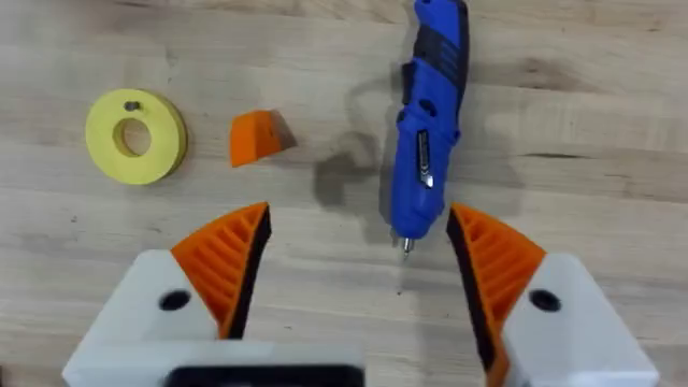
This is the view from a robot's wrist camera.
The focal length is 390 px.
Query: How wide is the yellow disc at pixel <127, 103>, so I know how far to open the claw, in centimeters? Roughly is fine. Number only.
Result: 9
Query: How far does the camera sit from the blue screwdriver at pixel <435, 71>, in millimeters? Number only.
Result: 322
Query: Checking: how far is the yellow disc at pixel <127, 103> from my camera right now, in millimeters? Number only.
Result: 350
